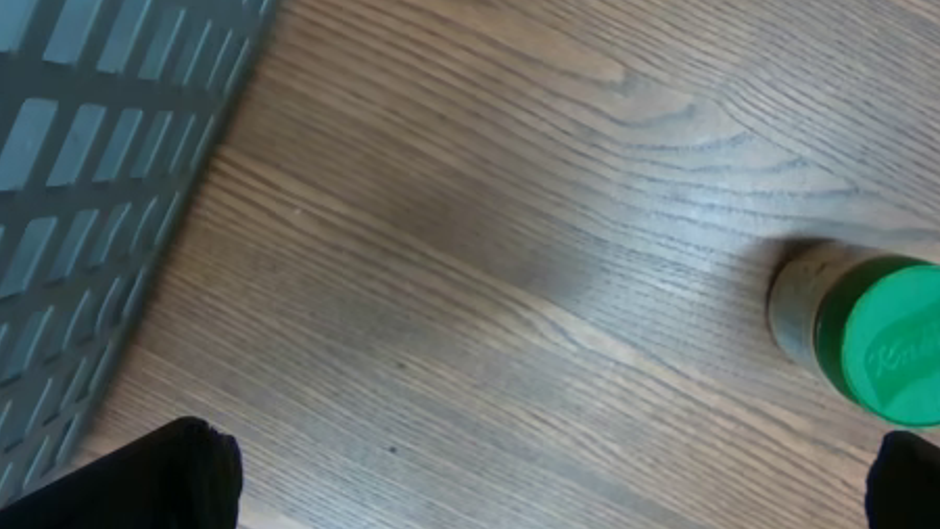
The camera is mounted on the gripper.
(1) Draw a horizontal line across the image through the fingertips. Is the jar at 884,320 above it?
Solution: Yes.
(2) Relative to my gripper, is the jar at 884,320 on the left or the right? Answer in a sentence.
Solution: Aligning the TCP with the jar at 884,320 requires a shift to the right.
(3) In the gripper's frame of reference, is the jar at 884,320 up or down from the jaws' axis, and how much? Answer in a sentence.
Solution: In the end effector's frame, the vertical correction needed to align with the jar at 884,320 is 78 mm down.
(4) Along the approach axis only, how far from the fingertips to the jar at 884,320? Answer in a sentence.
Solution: The forward distance from the fingertips along the tool axis to the jar at 884,320 is 148 mm.
